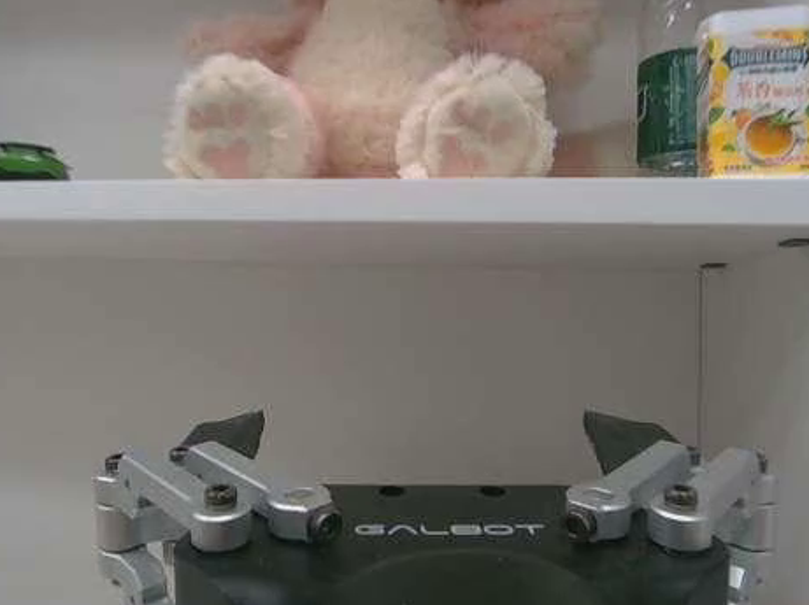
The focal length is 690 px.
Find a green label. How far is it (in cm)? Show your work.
Position in the image: (667, 74)
Edges: (666, 51), (666, 153)
Apparent size = 153 - 51 = 102 px
Actual size ~ 5.3 cm
Distance from the camera = focal length * actual size / apparent size = 690 * 5.3 / 102 = 35.9 cm
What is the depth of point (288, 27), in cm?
42.9
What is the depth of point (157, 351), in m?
0.554
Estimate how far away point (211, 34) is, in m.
0.422
